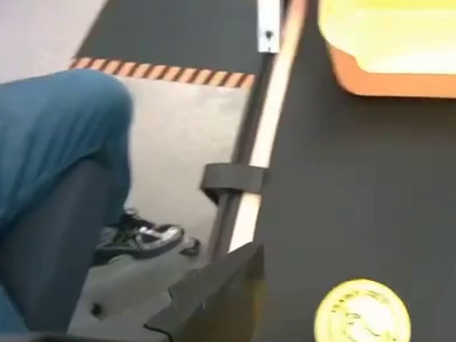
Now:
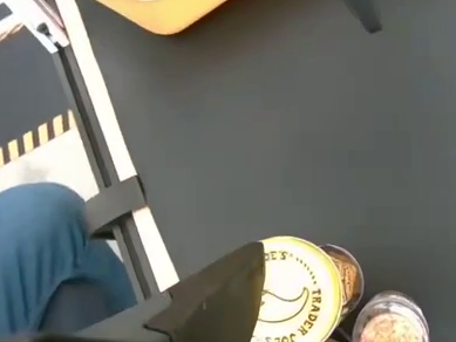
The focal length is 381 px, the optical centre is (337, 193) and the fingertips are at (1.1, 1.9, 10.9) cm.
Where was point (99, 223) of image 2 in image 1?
[213, 183]
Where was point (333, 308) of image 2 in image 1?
out of view
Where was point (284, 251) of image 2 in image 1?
[385, 296]
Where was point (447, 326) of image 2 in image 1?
out of view
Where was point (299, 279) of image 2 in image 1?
[387, 324]
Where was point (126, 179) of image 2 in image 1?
[254, 166]
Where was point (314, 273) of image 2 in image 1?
[397, 325]
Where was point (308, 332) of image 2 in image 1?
out of view
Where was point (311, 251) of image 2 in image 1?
[400, 307]
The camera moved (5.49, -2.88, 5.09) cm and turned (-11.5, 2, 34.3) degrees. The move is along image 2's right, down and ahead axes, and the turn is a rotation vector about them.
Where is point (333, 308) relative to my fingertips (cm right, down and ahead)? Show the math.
Match in image 1: out of view, so can't triangulate
Estimated depth ≈ 14.7 cm
Right of the camera = (x − centre x) × depth / focal length = (333 − 337) × 14.7 / 381 = -0.2 cm
Down from the camera = (y − centre y) × depth / focal length = (308 − 193) × 14.7 / 381 = 4.4 cm
From the fingertips = (right, down, depth) − fingertips = (-0.2, 4.4, 14.7) − (1.1, 1.9, 10.9) = (-1.3, 2.5, 3.8) cm
Is that point where the fingertips would close? no
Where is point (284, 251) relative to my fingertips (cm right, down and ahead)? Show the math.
Match in image 1: (385, 296)
Lens distortion: small
With the camera's turn undone = (385, 296) rotated by (11.5, -2, -34.3) degrees = (398, 182)
Shift in x = 398 − 284 = 114 px
Pixels from centre = 398 − 337 = 61 px
Depth = (focal length × move right − pixels from centre × move ahead) / shift = (381 × 5.49 − 61 × 5.09) / 114 = (2091.69 − 310.49) / 114 = 1781.2 / 114 = 15.6 cm
Right of the camera = (x − centre x) × depth / focal length = (284 − 337) × 15.6 / 381 = -2.2 cm
Down from the camera = (y − centre y) × depth / focal length = (251 − 193) × 15.6 / 381 = 2.4 cm
From the fingertips = (right, down, depth) − fingertips = (-2.2, 2.4, 15.6) − (1.1, 1.9, 10.9) = (-3.3, 0.5, 4.7) cm
Is that point where the fingertips would close? no
